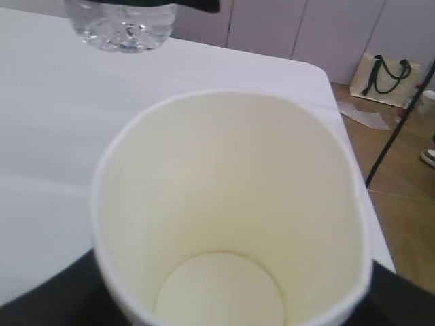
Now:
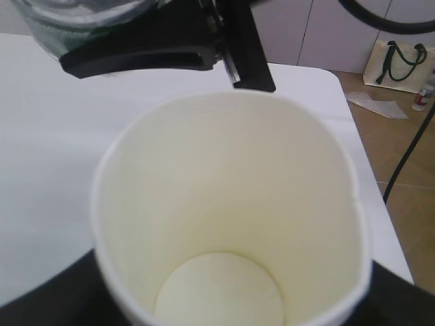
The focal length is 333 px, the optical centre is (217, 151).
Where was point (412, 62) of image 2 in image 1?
[397, 76]
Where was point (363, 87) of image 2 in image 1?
[350, 97]
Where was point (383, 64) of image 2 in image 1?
[369, 77]
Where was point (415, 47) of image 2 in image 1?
[400, 62]
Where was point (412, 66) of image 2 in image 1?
[396, 81]
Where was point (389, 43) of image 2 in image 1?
[375, 57]
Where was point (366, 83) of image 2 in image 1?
[352, 94]
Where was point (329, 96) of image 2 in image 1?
[319, 89]
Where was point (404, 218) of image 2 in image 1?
[383, 224]
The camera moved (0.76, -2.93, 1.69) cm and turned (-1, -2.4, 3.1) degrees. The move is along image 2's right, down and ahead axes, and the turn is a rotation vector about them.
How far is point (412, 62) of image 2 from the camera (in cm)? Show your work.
In image 1: (397, 76)
Lens distortion: small
Corrected for the turn = (397, 76) rotated by (1, 2.4, -3.1) degrees = (412, 58)
Shift in y = 58 − 62 = -4 px, too small to triangulate
Depth by eye ≈ 195.9 cm
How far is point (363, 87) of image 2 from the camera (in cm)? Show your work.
In image 1: (350, 97)
Lens distortion: small
Corrected for the turn = (350, 97) rotated by (1, 2.4, -3.1) degrees = (364, 82)
Shift in y = 82 − 87 = -5 px, too small to triangulate
Depth by eye ≈ 201.7 cm
